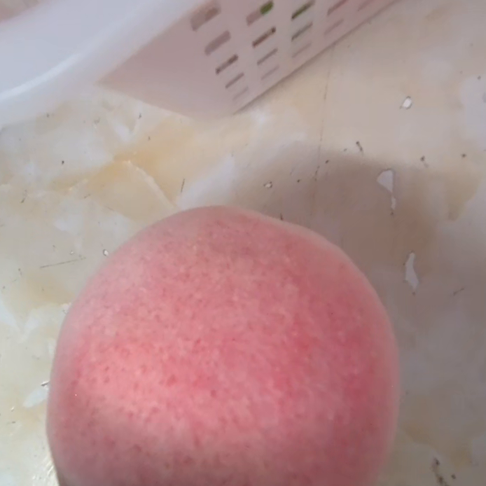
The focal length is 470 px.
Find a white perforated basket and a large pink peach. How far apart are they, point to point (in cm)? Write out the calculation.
White perforated basket: pixel (161, 17), depth: about 6.5 cm
Large pink peach: pixel (222, 400), depth: about 8.0 cm
Gap across the image: about 5.3 cm
Depth gap = 8.0 - 6.5 = 1.5 cm
Distance = sqrt(gap across the image^2 + depth gap^2) = sqrt(5.3^2 + 1.5^2) = 5.5 cm
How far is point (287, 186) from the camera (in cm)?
16.2
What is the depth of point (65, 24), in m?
0.07
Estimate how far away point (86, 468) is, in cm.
8.9
